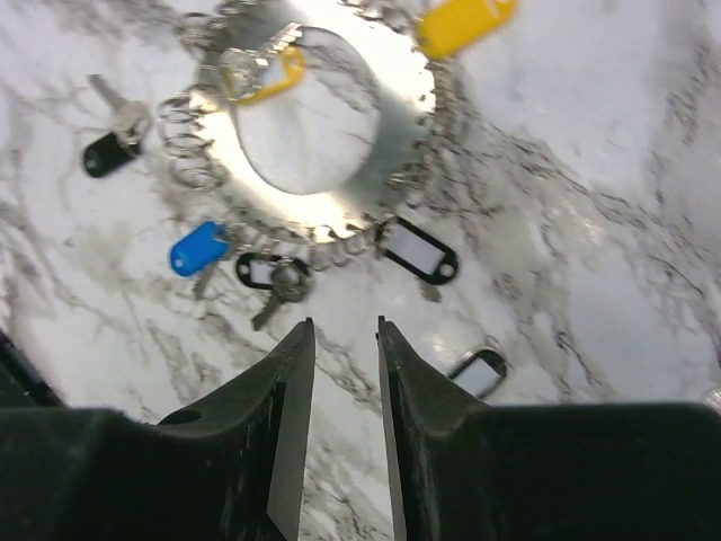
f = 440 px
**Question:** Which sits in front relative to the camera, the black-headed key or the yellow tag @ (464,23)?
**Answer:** The yellow tag

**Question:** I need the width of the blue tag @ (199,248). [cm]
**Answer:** 2.3cm

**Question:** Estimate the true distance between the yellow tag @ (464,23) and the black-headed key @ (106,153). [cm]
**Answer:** 22.6cm

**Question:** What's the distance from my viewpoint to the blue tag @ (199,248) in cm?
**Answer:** 27.0cm

